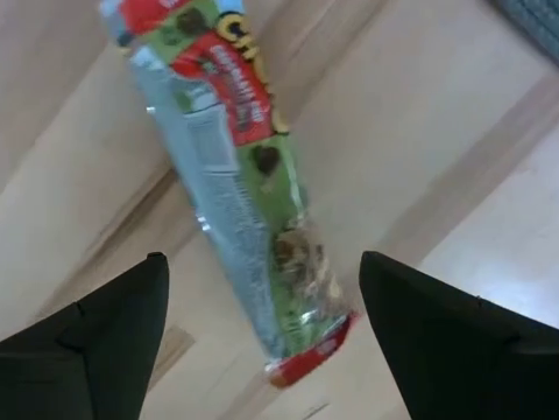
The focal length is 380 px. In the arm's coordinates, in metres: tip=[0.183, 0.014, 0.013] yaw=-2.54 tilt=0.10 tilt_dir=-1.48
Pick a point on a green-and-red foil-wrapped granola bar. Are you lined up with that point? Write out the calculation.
Green-and-red foil-wrapped granola bar: pixel (239, 186)
Going straight down, the gripper lands at: (271, 265)
Offset right in the picture ≈ -0.010 m
Offset up in the picture ≈ 0.024 m
Picture right, in the arm's axes = (cos(yaw), sin(yaw)) = (cos(-2.54), sin(-2.54)) = (-0.824, -0.566)
Picture up, in the arm's axes = (-sin(yaw), cos(yaw)) = (0.566, -0.824)
Move = offset right × picture right + offset up × picture up = -0.010 × (-0.824, -0.566) + 0.024 × (0.566, -0.824) = (0.022, -0.014) m
Goal = tip + move = (0.183, 0.014) + (0.022, -0.014) = (0.205, 0.000) m
Distance to move = √(0.022² + (-0.014)²) = 0.026 m
Lined up (within 0.02 m)? 0.026 ≥ 0.02, so no
